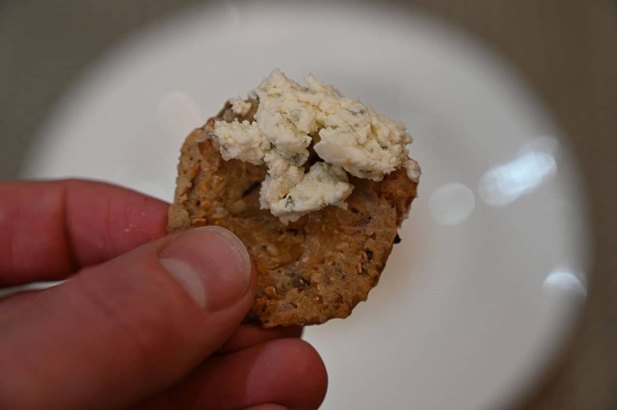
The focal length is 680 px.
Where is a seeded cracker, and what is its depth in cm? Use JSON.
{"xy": [299, 247], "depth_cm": 13.6}
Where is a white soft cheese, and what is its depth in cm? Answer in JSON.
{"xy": [297, 132], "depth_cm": 12.3}
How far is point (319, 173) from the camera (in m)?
0.126
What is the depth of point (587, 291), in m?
0.195
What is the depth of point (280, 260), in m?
0.135
